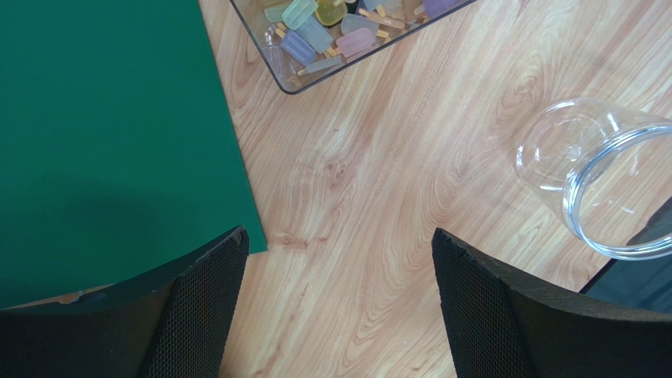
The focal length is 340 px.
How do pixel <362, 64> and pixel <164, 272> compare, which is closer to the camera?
Pixel <164, 272>.
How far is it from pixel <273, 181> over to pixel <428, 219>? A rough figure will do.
0.15m.
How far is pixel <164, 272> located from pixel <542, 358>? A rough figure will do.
0.09m.
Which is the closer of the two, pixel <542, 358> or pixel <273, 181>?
Pixel <542, 358>.
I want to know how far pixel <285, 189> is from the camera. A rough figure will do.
0.32m.
